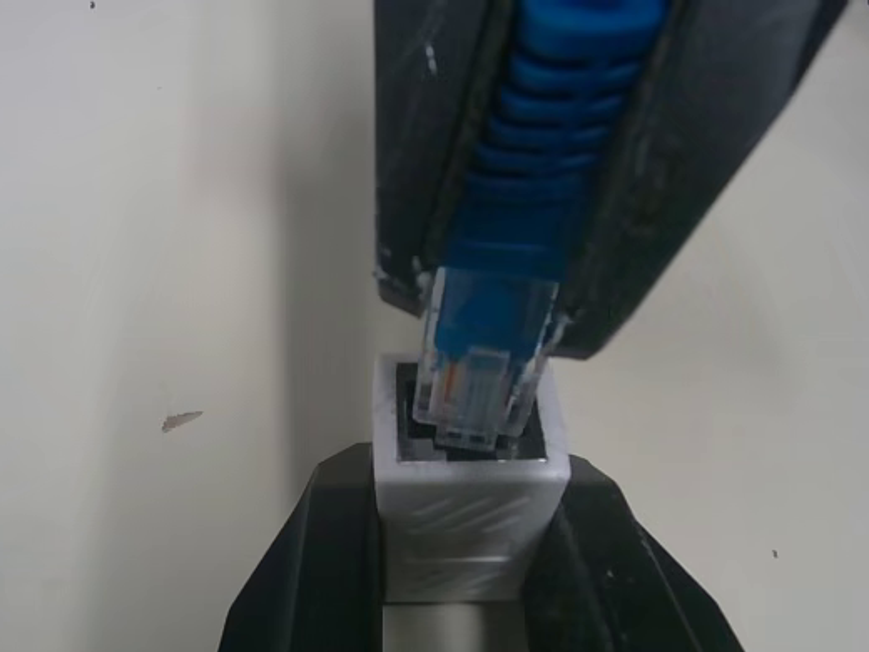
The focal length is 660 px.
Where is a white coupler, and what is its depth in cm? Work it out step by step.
Position in the image: (470, 504)
Edges: (375, 479), (569, 479)
Span in the image = 569 - 375 = 194 px
Physical span: about 2.1 cm
Distance = focal length * physical span / span in the image = 660 * 2.1 / 194 = 7.1 cm
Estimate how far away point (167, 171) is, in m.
0.14
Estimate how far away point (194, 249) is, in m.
0.13
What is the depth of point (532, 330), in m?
0.06
